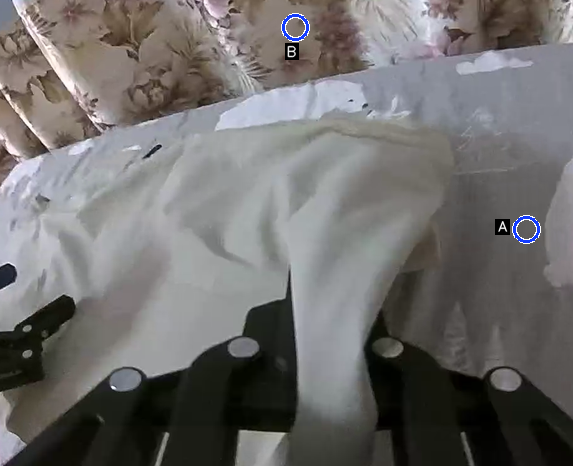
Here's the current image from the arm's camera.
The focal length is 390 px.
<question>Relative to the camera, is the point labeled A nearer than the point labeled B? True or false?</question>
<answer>True</answer>
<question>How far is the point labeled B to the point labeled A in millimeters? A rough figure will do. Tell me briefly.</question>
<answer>About 382 mm, straight-line.</answer>
